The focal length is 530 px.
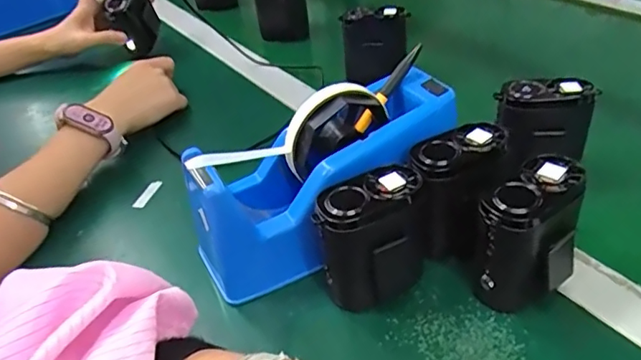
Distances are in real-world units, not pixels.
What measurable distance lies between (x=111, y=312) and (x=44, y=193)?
0.963 feet

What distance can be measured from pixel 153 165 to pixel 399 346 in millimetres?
285

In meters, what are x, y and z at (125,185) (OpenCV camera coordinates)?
(-0.175, 0.005, 0.475)

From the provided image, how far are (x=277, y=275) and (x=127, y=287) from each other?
4.73 inches

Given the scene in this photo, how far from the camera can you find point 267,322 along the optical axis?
0.37 metres

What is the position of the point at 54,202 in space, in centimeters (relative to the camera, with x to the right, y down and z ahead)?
(-25.7, 2.2, 51.0)

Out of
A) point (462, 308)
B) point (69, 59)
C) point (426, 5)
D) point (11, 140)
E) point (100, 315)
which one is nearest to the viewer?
point (100, 315)

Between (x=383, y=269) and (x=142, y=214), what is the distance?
0.24 metres

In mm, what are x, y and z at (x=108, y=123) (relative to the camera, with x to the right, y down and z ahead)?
(-192, -51, 479)

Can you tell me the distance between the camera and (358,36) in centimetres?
55.9

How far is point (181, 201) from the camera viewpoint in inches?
18.86

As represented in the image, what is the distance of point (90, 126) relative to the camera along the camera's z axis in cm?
46.9

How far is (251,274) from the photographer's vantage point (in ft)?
1.19

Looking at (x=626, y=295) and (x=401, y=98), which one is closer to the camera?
(x=626, y=295)

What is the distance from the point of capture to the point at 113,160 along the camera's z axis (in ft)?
1.65

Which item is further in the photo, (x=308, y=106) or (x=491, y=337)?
(x=308, y=106)

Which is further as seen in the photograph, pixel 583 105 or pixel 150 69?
pixel 150 69

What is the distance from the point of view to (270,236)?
13.81 inches

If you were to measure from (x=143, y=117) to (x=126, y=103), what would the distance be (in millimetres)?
21

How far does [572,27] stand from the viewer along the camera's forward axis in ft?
2.49

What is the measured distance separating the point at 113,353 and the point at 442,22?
0.99 metres

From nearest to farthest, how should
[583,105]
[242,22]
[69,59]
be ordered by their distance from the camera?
1. [583,105]
2. [69,59]
3. [242,22]

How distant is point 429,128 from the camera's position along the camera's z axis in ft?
1.22
